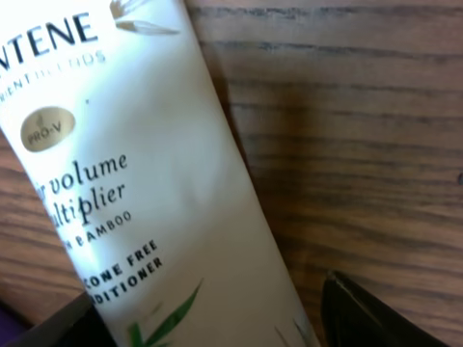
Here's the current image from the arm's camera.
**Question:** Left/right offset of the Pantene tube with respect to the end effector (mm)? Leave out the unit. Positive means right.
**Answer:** -32

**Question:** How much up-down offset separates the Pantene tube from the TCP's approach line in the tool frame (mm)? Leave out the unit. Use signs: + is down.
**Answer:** -68

